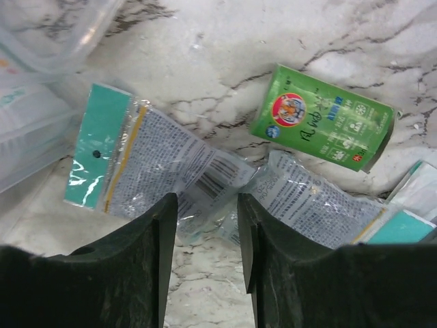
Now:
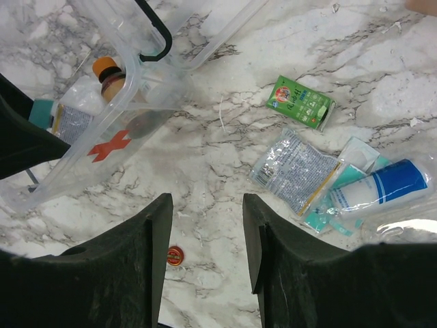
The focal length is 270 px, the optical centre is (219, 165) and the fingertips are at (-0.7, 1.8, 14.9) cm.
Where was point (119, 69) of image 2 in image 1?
out of view
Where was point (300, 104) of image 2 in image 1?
[330, 130]
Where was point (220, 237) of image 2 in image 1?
[199, 323]
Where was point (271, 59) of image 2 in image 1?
[247, 23]
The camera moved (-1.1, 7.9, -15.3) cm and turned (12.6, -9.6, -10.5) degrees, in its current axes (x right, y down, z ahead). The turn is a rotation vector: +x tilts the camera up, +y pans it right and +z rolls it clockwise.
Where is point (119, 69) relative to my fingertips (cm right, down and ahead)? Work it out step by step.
Match in image 1: out of view, so can't triangulate
Estimated depth ~ 32.5 cm
Right of the camera ~ -12.2 cm
Down from the camera ~ -11.6 cm
From the fingertips = (right, down, depth) - fingertips = (-12.2, -11.6, 32.5) - (-0.7, 1.8, 14.9) = (-11.5, -13.4, 17.6) cm
If I closed now, would that point be between the fingertips? no
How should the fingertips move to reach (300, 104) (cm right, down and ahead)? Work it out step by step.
Match in image 1: (330, 130)
Lens distortion: small
Without the rotation = (330, 130) rotated by (-12.6, 9.6, 10.5) degrees = (387, 216)
Shift in y = 216 - 104 = 112 px
Pixels from centre = 216 - 165 = 51 px
Depth = (focal length * move down - pixels from centre * move ahead) / shift = (270 * 7.9 - 51 * (-15.3)) / 112 = (2133 - (-780.3)) / 112 = 2913.3 / 112 = 26.0 cm
Right of the camera = (x - centre x) * depth / focal length = (300 - 219) * 26.0 / 270 = 7.8 cm
Down from the camera = (y - centre y) * depth / focal length = (104 - 165) * 26.0 / 270 = -5.9 cm
From the fingertips = (right, down, depth) - fingertips = (7.8, -5.9, 26.0) - (-0.7, 1.8, 14.9) = (8.5, -7.7, 11.1) cm
If I closed now, would that point be between the fingertips? no
